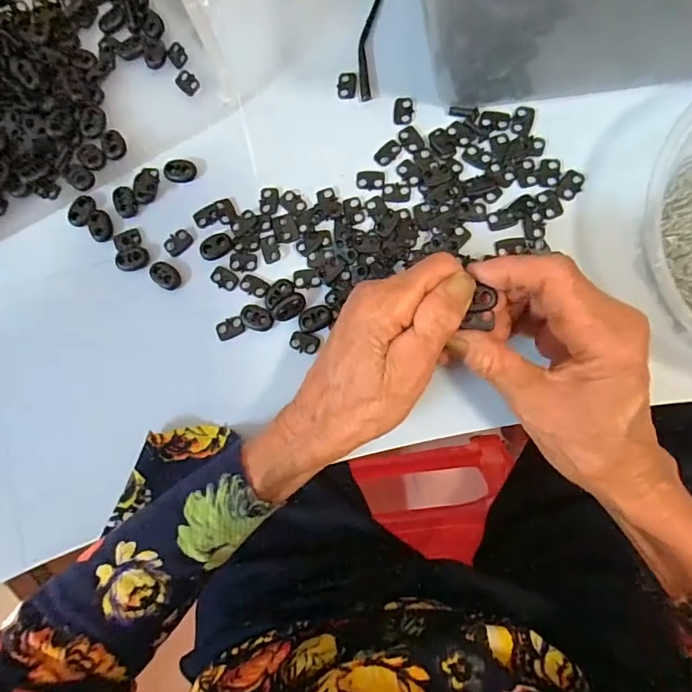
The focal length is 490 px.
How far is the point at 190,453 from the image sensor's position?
303 millimetres

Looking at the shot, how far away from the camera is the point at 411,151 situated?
317mm

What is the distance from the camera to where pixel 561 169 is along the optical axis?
0.991ft

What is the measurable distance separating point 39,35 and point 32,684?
0.40m

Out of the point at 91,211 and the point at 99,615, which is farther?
the point at 91,211

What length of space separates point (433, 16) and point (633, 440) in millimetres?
264

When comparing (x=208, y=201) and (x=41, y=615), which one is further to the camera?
(x=208, y=201)

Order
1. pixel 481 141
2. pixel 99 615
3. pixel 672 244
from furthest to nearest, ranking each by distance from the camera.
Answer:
pixel 481 141 > pixel 672 244 > pixel 99 615

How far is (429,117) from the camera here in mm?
317

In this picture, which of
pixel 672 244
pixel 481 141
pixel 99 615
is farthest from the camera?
pixel 481 141

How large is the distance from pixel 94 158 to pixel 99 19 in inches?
4.46

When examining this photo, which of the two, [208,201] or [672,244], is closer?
[672,244]

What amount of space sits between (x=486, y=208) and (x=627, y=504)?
18.1 cm

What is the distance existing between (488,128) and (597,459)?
20.9 cm

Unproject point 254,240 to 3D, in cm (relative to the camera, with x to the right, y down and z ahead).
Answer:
(-6.0, -6.9, 32.0)

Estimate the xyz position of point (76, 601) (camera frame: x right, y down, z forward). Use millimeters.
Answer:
(-137, 130, 251)

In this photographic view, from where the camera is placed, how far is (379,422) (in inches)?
9.32

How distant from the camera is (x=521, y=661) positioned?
327mm

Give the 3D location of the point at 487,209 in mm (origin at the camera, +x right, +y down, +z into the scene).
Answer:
(88, -84, 305)

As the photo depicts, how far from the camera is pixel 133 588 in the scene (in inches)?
9.97

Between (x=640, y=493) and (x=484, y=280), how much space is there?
0.12m

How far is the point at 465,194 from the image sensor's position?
1.009ft

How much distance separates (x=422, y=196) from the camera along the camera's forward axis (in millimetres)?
311
